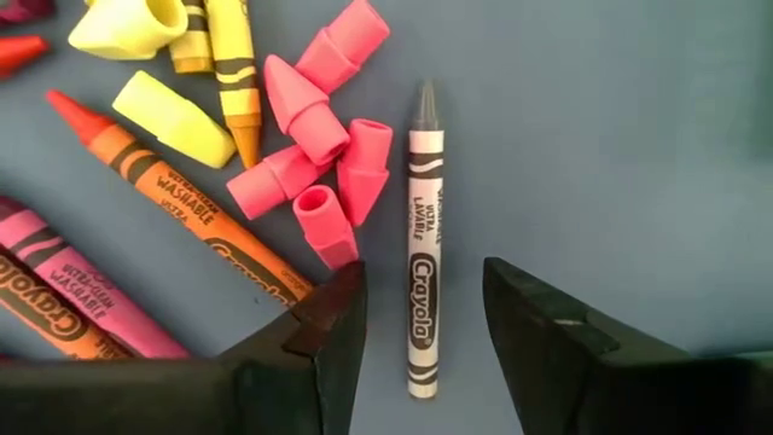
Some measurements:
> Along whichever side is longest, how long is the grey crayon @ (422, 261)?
8.8 cm.
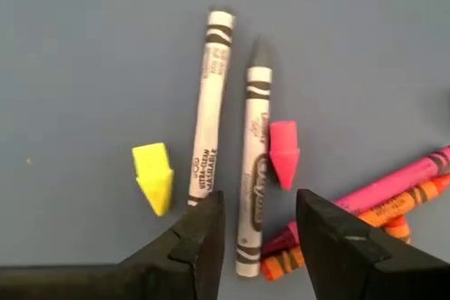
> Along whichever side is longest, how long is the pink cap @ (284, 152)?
2.6 cm.
